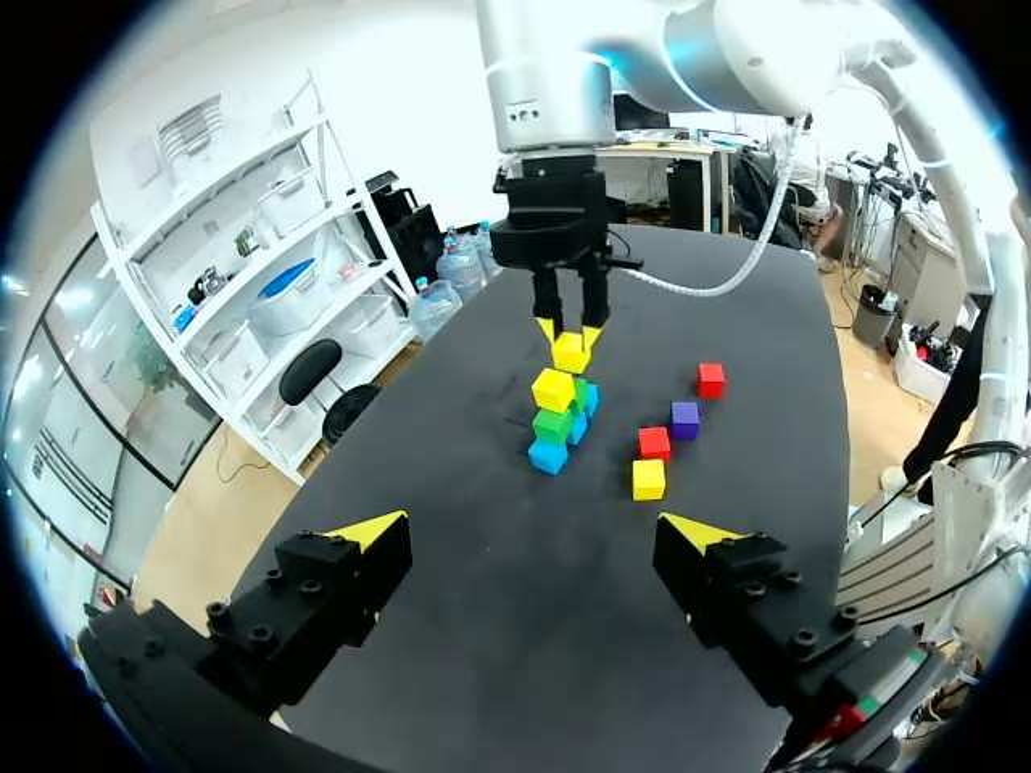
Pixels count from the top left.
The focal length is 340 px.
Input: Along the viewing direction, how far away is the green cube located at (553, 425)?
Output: Around 337 mm
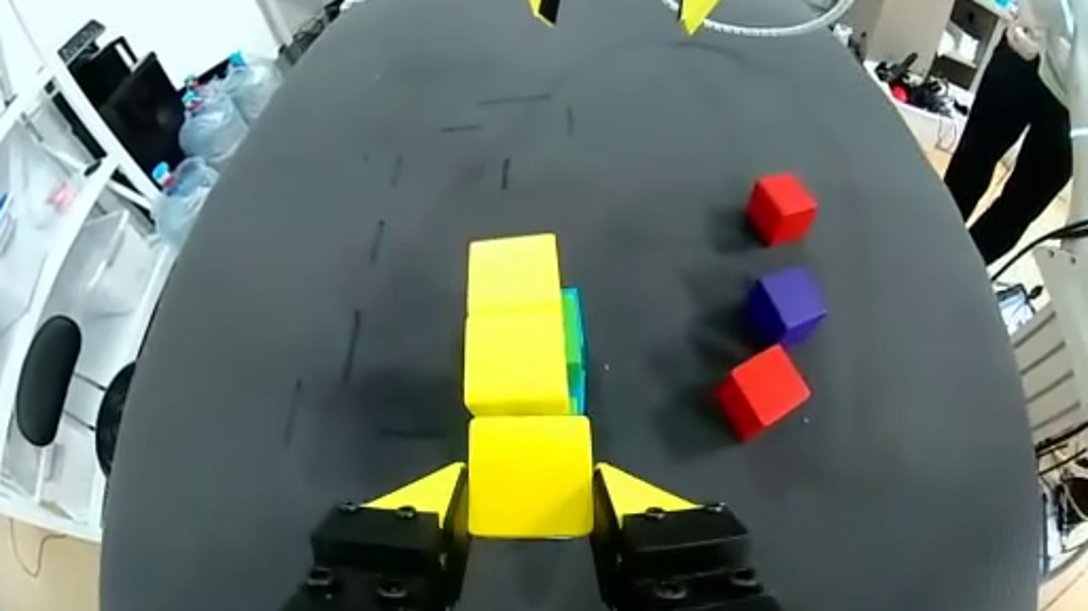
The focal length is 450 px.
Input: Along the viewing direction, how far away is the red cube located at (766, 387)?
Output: Around 176 mm
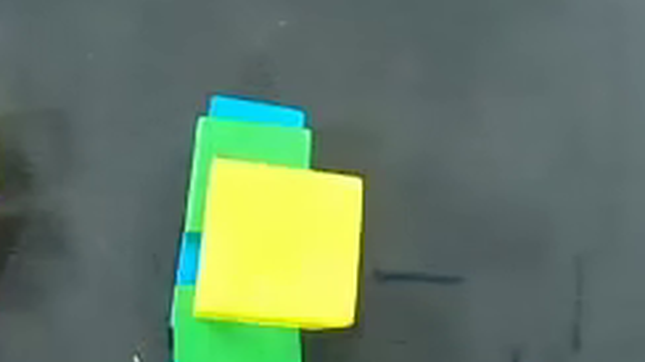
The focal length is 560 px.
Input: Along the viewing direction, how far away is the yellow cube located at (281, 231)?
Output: Around 105 mm
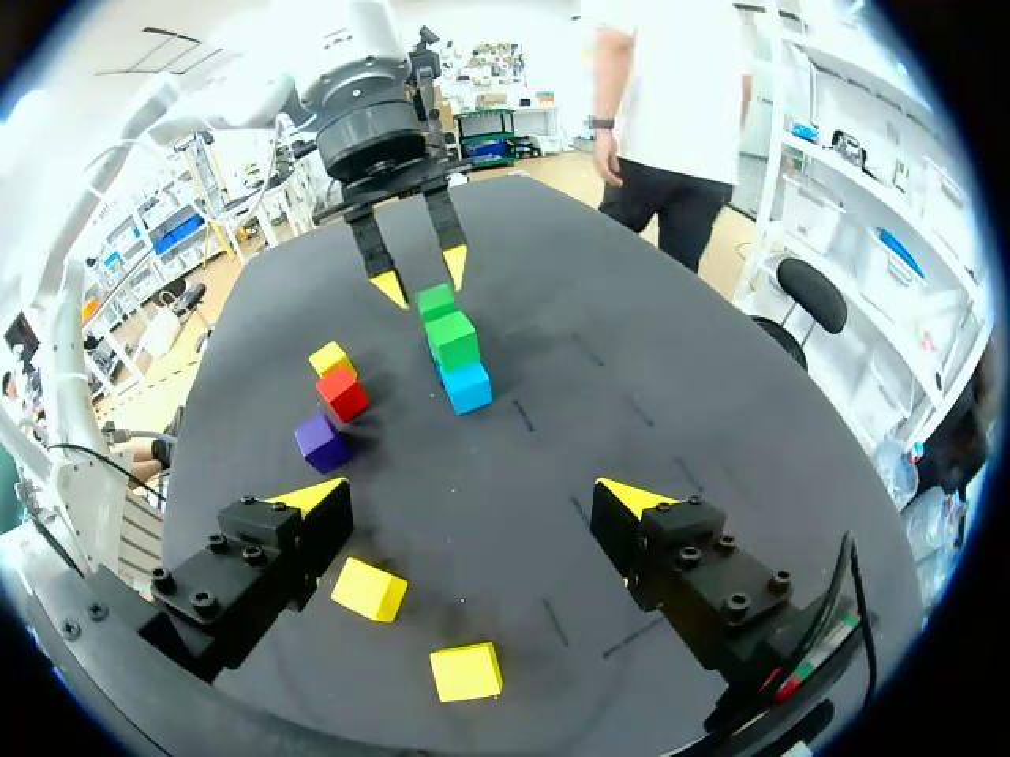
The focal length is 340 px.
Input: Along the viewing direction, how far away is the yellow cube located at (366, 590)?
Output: Around 144 mm
